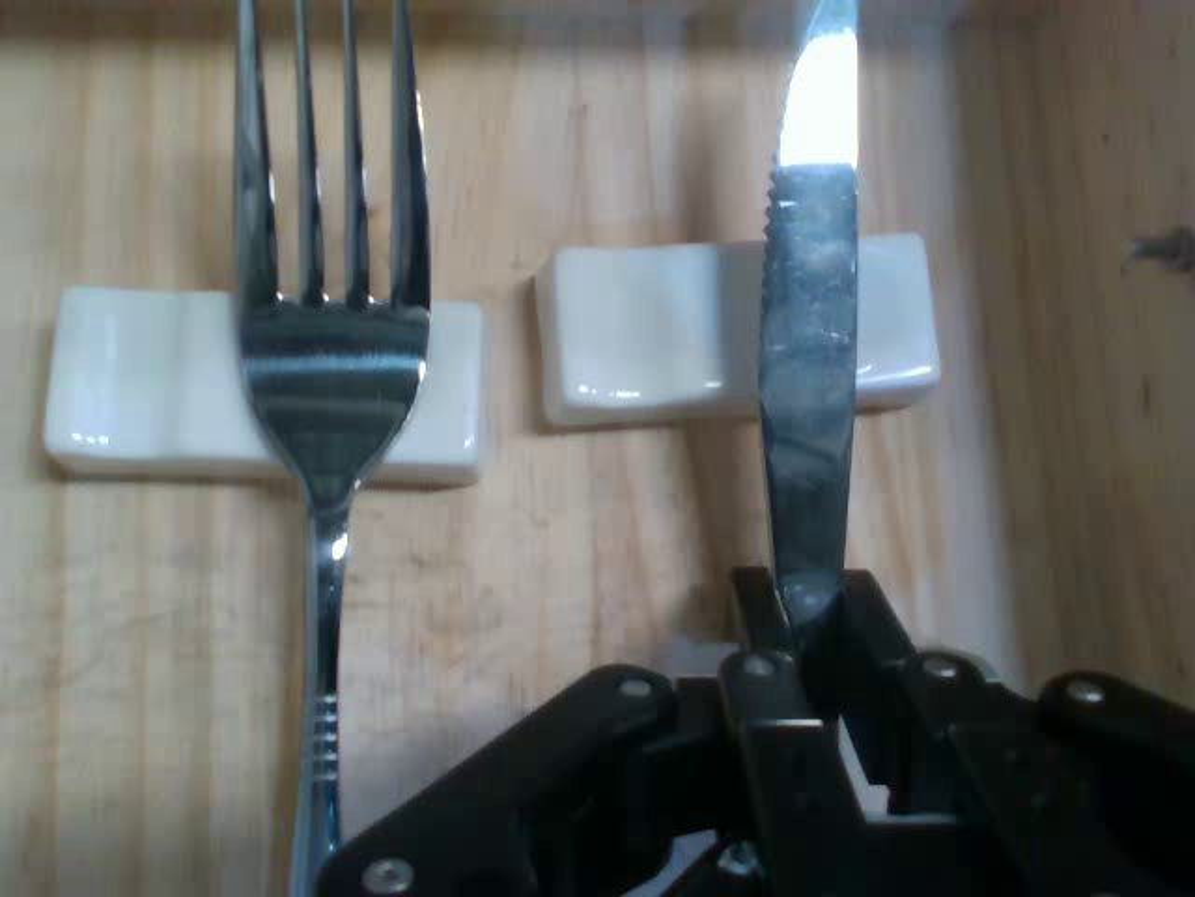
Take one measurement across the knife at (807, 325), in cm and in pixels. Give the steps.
Physical size ~ 1.5 cm
Opposite edges: (762, 325), (856, 327)
Size in the image = sqrt((856 - 762)**2 + (327 - 325)**2) = 94 px
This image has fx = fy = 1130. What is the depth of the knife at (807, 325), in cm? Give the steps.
Depth = focal length * physical size / size in the image = 1130 * 1.5 / 94 = 18.0 cm
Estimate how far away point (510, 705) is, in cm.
21.7
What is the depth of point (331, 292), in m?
0.219
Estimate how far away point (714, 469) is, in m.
0.231
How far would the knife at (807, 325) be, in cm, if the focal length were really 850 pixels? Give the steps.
Depth = focal length * physical size / size in the image = 850 * 1.5 / 94 = 13.6 cm
